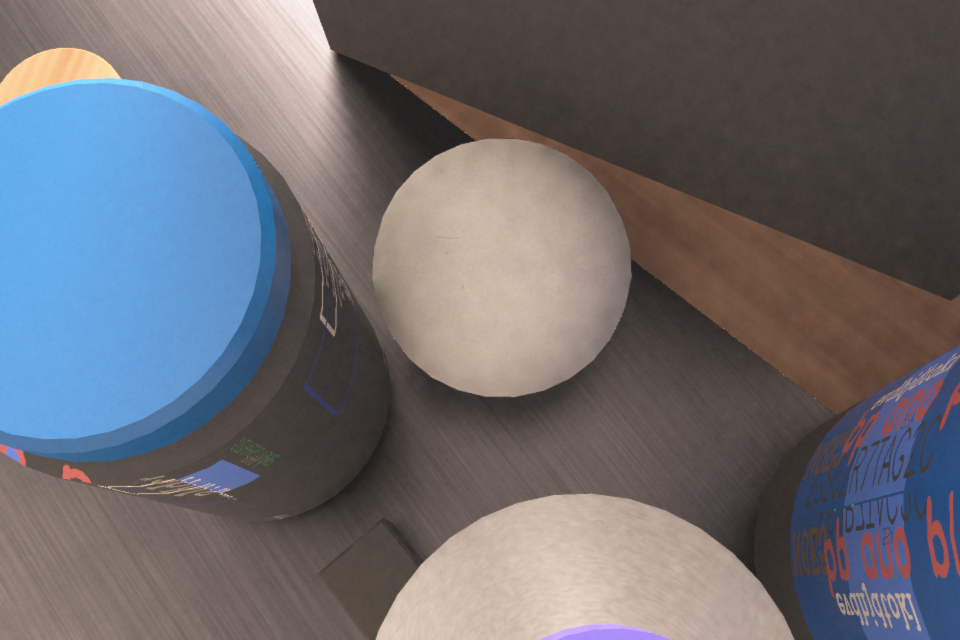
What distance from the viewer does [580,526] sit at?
14.2cm

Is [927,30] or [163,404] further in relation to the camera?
[927,30]

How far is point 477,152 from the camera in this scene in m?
0.248

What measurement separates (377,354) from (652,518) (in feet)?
0.430

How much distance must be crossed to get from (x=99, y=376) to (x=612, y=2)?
5.39 inches

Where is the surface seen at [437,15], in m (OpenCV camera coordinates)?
(-0.011, -0.080, 0.270)

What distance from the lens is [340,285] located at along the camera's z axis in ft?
0.718

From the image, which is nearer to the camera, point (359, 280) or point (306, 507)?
point (306, 507)

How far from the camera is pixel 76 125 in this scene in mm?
175

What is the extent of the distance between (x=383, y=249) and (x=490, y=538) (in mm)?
119

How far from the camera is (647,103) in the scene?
26.4cm

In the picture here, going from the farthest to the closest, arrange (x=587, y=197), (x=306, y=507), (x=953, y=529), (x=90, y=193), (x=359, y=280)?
(x=359, y=280), (x=306, y=507), (x=587, y=197), (x=90, y=193), (x=953, y=529)

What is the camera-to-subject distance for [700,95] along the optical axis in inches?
9.79

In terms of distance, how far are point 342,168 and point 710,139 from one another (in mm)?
111

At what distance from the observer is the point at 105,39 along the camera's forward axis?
327 mm

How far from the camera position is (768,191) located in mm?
279

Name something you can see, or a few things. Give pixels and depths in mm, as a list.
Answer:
- ball (501,267): 233 mm

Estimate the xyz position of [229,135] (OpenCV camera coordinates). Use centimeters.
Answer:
(-4.3, -3.1, 17.5)
